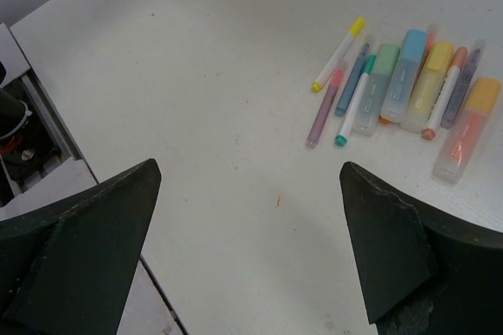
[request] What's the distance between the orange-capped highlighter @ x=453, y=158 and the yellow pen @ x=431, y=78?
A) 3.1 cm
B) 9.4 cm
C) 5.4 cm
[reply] B
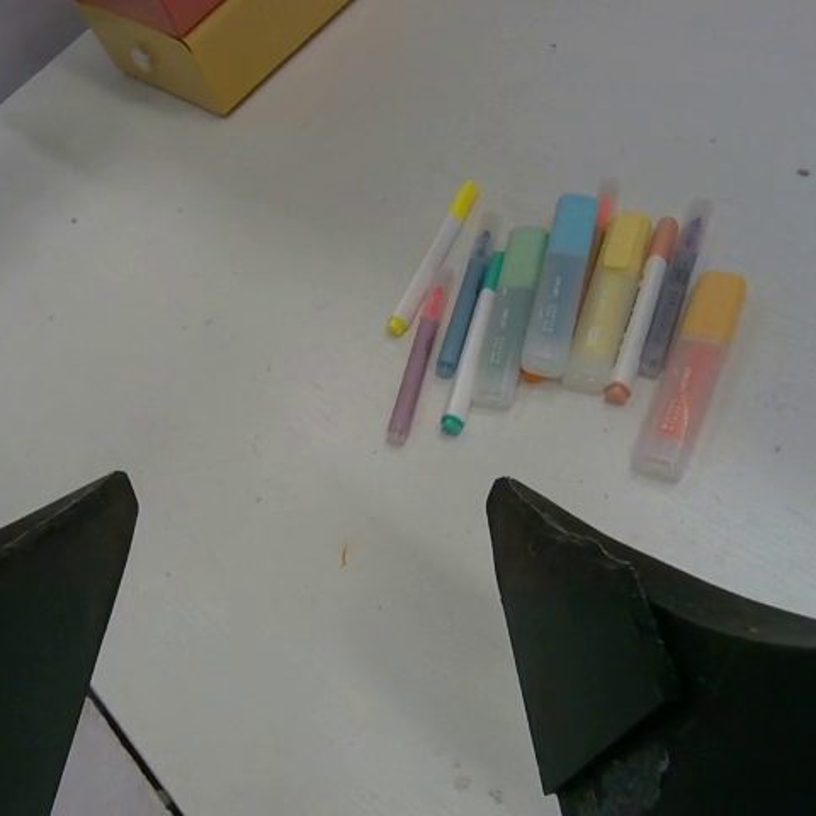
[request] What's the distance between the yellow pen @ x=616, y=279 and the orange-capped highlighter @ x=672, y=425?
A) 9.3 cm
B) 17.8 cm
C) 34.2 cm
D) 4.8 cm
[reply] A
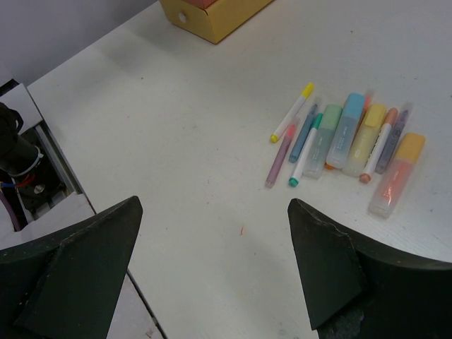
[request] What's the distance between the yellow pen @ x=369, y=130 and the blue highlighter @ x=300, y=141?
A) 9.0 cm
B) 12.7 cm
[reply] A
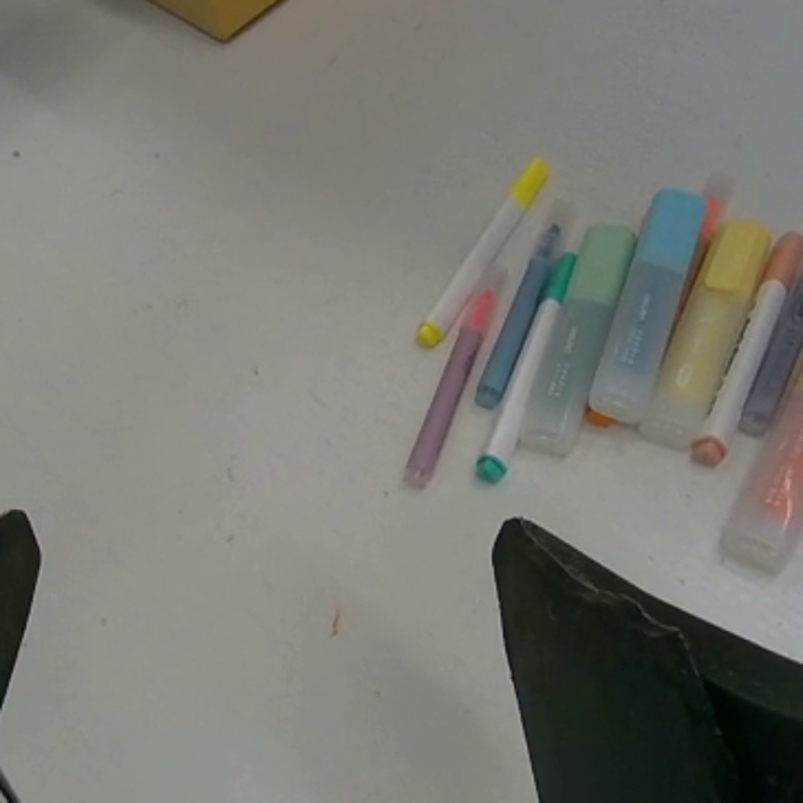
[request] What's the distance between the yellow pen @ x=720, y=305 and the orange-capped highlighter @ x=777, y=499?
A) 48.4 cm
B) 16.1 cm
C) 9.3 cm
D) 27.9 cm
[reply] C
